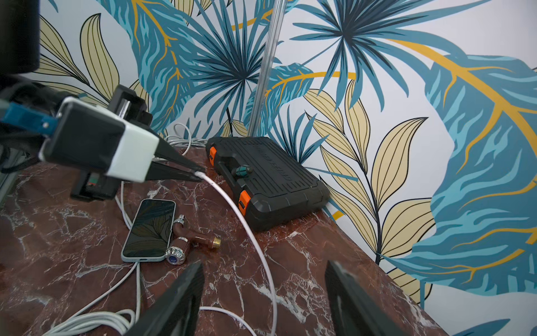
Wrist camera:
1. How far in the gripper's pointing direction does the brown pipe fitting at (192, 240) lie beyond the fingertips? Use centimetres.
22.1 centimetres
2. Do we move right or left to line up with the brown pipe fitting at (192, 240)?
Left
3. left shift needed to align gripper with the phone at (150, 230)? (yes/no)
Yes
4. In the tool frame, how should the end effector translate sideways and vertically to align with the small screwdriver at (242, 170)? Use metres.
Left: 0.059 metres and down: 0.148 metres
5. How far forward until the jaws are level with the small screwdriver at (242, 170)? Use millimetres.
379 millimetres
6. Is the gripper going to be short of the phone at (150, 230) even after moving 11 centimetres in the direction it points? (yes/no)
Yes
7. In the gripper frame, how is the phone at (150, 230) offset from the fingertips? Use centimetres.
Left: 23.3 centimetres, down: 19.4 centimetres and forward: 22.4 centimetres
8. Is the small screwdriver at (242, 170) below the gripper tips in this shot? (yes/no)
No
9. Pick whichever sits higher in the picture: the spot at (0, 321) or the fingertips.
The fingertips
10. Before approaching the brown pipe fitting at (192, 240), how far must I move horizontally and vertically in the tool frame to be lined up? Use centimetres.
Left: 14.9 centimetres and down: 21.6 centimetres
